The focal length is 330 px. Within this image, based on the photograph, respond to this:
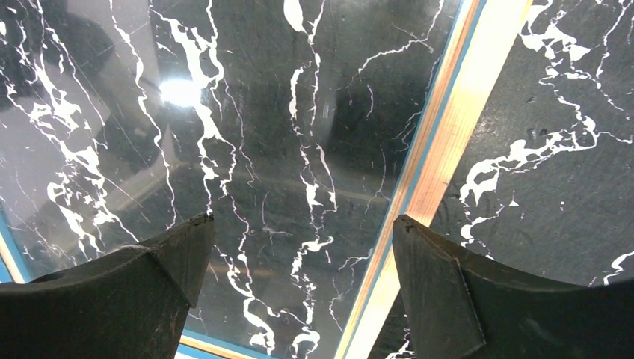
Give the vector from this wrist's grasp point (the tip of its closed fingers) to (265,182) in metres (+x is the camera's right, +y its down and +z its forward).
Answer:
(-0.024, -0.018, 0.046)

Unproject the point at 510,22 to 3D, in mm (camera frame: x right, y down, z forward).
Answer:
(78, -65, 130)

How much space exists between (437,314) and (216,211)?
0.16 m

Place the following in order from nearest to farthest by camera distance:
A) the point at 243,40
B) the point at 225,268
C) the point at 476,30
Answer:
the point at 476,30 < the point at 243,40 < the point at 225,268

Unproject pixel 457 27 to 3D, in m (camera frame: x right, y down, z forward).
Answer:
(0.059, -0.065, 0.135)

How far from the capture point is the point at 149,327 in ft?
0.30

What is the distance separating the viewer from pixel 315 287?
0.23 metres

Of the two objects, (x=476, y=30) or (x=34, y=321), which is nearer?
(x=34, y=321)

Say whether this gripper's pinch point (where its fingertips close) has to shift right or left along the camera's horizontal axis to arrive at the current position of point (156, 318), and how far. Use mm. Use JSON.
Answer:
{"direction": "left", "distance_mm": 40}

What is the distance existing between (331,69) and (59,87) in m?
0.17

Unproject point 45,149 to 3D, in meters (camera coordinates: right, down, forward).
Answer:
(-0.186, -0.023, 0.219)

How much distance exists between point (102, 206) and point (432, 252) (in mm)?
238

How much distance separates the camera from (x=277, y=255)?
0.737 ft

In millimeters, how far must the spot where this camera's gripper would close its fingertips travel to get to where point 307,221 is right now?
55

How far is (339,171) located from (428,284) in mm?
91

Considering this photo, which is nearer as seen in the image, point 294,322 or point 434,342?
point 434,342

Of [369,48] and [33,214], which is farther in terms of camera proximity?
[33,214]

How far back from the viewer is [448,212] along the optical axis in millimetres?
180

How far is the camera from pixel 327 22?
0.473ft

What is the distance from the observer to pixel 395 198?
182 millimetres

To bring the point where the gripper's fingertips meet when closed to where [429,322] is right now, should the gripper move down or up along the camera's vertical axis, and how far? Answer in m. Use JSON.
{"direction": "down", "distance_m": 0.026}

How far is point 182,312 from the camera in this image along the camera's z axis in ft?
0.37

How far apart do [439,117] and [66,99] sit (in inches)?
8.45

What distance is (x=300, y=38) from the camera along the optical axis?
0.491 ft

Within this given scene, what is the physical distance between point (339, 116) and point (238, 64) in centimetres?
5.7

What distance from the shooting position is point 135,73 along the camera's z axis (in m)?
0.18

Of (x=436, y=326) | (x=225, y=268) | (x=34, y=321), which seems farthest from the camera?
(x=225, y=268)
